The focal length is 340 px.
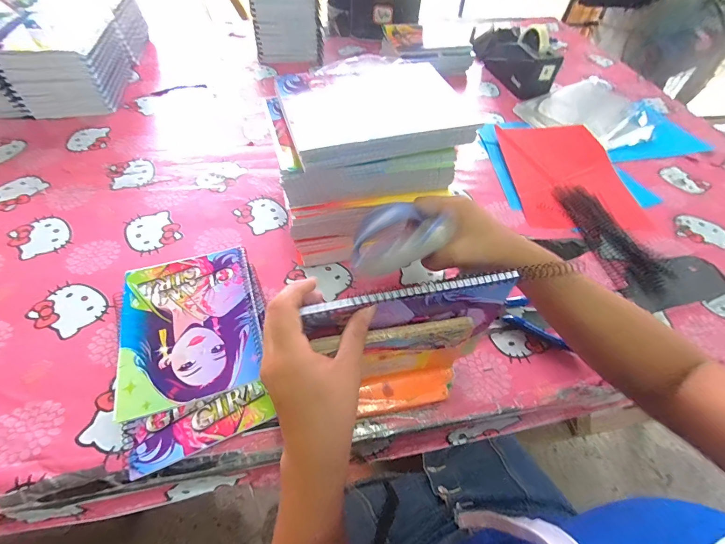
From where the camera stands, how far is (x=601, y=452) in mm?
1128

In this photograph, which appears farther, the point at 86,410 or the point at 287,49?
the point at 287,49

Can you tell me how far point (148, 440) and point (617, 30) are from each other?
2.525 m

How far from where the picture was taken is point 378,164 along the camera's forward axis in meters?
0.364

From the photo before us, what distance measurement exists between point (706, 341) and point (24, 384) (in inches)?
32.27

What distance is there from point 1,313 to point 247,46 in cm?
85.4

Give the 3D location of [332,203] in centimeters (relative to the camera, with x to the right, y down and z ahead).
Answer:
(-3.6, -8.1, 39.6)

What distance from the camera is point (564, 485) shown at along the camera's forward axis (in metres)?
1.130

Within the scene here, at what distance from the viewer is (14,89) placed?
642 mm

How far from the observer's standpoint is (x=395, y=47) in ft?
2.731

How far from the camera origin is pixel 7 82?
63.1cm

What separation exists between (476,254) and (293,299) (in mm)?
173

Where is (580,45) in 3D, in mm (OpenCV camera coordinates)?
(662, -687, 1015)

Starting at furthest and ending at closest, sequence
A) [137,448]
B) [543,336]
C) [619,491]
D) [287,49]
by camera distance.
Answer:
1. [619,491]
2. [287,49]
3. [543,336]
4. [137,448]

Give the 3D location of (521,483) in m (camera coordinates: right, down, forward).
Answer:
(0.225, 0.299, 0.476)

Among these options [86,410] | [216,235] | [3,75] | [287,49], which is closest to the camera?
[86,410]

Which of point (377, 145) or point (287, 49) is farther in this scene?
point (287, 49)

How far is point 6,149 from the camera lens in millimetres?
617

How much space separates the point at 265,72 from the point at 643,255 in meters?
0.888

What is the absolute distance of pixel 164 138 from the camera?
0.658m

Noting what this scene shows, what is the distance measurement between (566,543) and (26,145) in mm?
955

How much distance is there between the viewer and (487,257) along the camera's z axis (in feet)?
1.018

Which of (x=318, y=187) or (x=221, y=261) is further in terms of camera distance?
(x=221, y=261)
